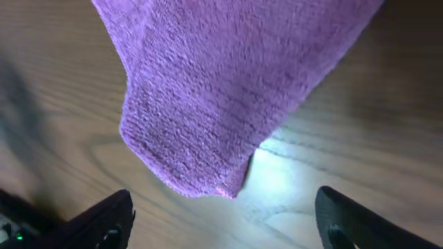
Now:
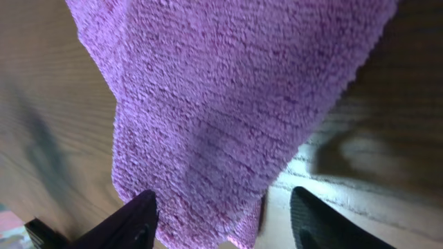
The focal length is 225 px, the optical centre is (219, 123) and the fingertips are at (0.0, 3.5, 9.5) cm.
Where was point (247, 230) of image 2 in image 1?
[234, 182]
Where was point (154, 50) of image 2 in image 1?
[178, 21]
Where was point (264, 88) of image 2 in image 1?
[270, 66]
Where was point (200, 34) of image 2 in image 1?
[224, 15]
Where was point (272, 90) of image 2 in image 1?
[276, 67]
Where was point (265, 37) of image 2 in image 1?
[276, 25]
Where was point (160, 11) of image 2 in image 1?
out of view
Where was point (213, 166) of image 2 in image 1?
[220, 124]
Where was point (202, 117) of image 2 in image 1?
[214, 84]
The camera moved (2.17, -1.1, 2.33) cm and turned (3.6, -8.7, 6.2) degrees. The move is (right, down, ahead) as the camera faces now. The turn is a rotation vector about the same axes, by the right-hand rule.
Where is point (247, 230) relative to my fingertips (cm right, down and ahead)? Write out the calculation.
In image 1: (234, 182)
Lens distortion: small
Corrected for the turn = (234, 182) rotated by (-3.6, 8.7, -6.2) degrees = (277, 195)
Parallax in y = 195 − 230 = -35 px
Pixels from centre = 195 − 123 = 72 px
Depth = (focal length × move down − pixels from centre × move ahead) / parallax = (225 × (-1.1) − 72 × 2.33) / (-35) = (-247.5 − 167.76) / (-35) = -415.26 / (-35) = 11.9 cm
Right of the camera = (x − centre x) × depth / focal length = (247 − 219) × 11.9 / 225 = 1.5 cm
Down from the camera = (y − centre y) × depth / focal length = (230 − 123) × 11.9 / 225 = 5.7 cm
From the fingertips = (right, down, depth) − fingertips = (1.5, 5.7, 11.9) − (0.0, 3.5, 9.5) = (1.5, 2.2, 2.4) cm
Between the fingers? no
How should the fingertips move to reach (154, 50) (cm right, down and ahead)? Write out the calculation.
In image 1: (178, 21)
Lens distortion: small
Corrected for the turn = (178, 21) rotated by (-3.6, 8.7, -6.2) degrees = (204, 42)
Parallax in x = 204 − 154 = 50 px
Pixels from centre = 204 − 219 = -15 px
Depth = (focal length × move right − pixels from centre × move ahead) / parallax = (225 × 2.17 − (-15) × 2.33) / 50 = (488.25 − (-34.95)) / 50 = 523.2 / 50 = 10.5 cm
Right of the camera = (x − centre x) × depth / focal length = (154 − 219) × 10.5 / 225 = -3.0 cm
Down from the camera = (y − centre y) × depth / focal length = (50 − 123) × 10.5 / 225 = -3.4 cm
From the fingertips = (right, down, depth) − fingertips = (-3.0, -3.4, 10.5) − (0.0, 3.5, 9.5) = (-3.0, -6.9, 1.0) cm
Between the fingers? no
